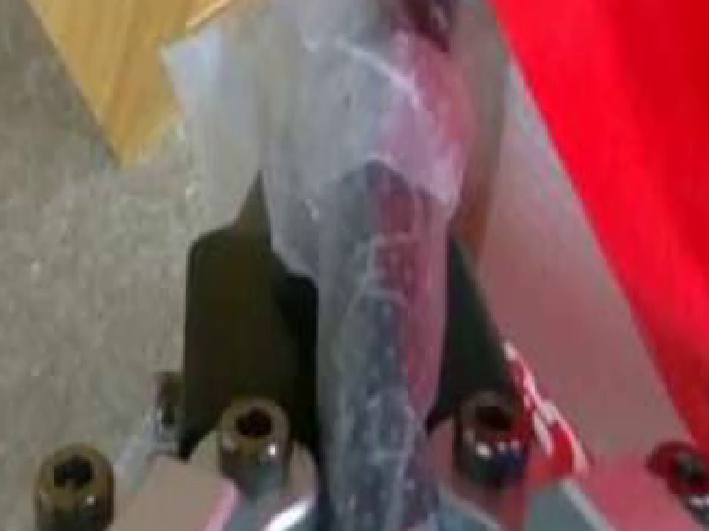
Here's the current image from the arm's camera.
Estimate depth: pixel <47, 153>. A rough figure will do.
approximately 46 cm
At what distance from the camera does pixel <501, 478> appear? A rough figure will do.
approximately 11 cm
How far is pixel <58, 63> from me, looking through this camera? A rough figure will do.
approximately 48 cm
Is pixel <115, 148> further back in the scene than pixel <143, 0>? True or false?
true
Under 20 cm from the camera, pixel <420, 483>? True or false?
true
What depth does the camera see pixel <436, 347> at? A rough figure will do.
approximately 11 cm
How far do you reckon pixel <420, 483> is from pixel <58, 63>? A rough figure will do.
approximately 42 cm
